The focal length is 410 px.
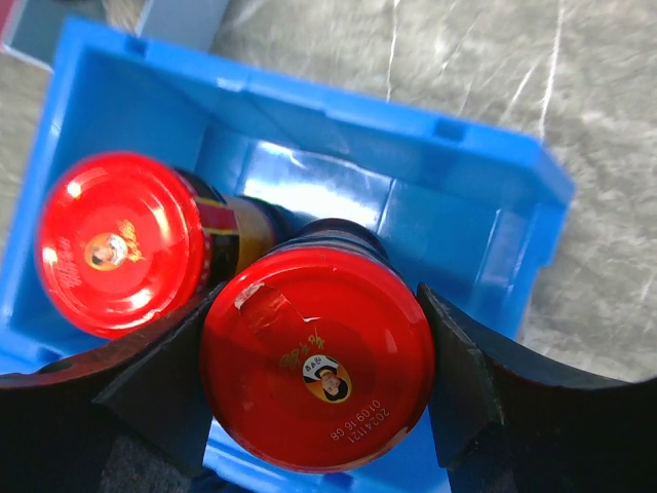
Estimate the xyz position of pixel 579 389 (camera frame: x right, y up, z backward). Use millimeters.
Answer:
(27, -16, -45)

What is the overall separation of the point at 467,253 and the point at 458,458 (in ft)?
0.56

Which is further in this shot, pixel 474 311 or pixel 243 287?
pixel 474 311

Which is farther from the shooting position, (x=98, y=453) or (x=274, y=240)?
(x=274, y=240)

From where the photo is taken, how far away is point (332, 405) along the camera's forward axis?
109mm

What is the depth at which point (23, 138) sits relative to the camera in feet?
1.01

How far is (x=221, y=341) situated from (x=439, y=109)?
209mm

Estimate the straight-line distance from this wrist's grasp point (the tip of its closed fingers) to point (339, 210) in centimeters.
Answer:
12.3

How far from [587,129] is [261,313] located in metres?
0.24

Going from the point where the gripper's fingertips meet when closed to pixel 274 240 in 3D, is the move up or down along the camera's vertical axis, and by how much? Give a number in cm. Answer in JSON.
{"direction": "up", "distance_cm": 2.1}

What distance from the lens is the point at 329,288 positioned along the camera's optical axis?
10.6cm

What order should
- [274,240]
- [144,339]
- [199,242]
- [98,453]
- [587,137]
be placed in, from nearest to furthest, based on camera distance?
[98,453]
[144,339]
[199,242]
[274,240]
[587,137]

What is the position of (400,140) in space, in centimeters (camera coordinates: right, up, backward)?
(2.5, 4.1, -16.0)

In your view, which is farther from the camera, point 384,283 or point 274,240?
point 274,240

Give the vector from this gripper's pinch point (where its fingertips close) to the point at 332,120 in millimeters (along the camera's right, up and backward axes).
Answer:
(3, 69, -14)

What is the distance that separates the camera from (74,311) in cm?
14.2

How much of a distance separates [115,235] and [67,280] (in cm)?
2.5

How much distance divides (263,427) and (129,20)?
24.9cm

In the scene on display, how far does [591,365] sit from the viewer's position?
0.794ft

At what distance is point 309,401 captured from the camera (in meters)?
0.11

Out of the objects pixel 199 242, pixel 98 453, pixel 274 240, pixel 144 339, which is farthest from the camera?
pixel 274 240

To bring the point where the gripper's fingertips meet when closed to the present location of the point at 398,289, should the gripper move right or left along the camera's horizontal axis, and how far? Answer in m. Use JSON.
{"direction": "right", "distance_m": 0.022}

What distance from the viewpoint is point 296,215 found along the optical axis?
0.885 ft

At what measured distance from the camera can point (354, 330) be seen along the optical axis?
10.6 centimetres

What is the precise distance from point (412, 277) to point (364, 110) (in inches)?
5.22

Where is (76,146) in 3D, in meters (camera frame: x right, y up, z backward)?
(-0.120, 0.045, -0.184)

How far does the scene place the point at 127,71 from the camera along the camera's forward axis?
0.18m
